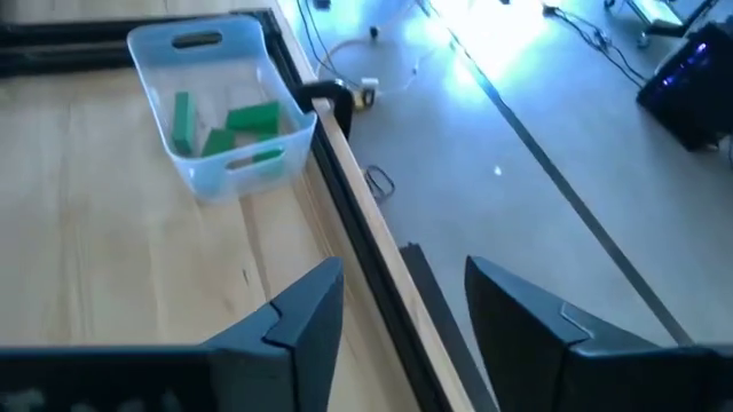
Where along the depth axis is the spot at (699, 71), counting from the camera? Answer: 77.4 in
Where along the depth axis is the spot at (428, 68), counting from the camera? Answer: 82.5 in
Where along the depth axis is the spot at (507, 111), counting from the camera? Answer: 79.5 in
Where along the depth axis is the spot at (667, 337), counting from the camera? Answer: 57.0 in
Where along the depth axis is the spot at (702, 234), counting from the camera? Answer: 71.2 in
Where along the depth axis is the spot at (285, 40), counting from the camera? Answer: 21.1 in
